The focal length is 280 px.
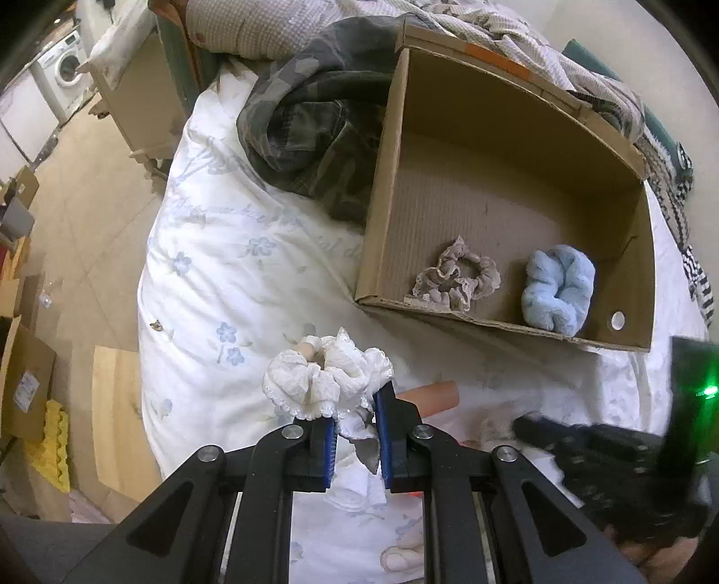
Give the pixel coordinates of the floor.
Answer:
(81,189)

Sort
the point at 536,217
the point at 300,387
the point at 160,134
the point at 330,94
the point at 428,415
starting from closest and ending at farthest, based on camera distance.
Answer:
1. the point at 300,387
2. the point at 428,415
3. the point at 330,94
4. the point at 536,217
5. the point at 160,134

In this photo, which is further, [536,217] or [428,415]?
[536,217]

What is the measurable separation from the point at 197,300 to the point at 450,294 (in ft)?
0.650

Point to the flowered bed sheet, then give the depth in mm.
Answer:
(215, 279), 199 mm

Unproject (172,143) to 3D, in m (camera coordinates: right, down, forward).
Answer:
(-0.565, -0.501, 0.603)

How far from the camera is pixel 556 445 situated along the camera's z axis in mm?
127

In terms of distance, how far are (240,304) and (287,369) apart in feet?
0.432

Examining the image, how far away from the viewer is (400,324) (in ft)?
0.685

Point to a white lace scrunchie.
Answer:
(324, 377)

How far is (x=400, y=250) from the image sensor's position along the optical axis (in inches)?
8.81

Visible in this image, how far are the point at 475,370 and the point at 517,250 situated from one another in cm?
12.5

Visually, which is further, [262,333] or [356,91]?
[356,91]

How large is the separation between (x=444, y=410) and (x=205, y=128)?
395mm

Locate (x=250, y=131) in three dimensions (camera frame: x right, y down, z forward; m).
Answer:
(-0.091, -0.150, 0.192)

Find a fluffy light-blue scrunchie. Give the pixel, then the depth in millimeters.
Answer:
(557, 292), 209 millimeters

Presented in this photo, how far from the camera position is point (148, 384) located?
169 mm

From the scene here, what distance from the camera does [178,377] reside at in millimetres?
173

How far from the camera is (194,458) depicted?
0.199 ft

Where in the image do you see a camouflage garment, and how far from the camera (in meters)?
(314, 112), 0.202 meters

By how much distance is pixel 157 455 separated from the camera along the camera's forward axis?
0.494ft

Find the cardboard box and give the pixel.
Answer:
(382,179)

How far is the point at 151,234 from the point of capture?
22.3 centimetres
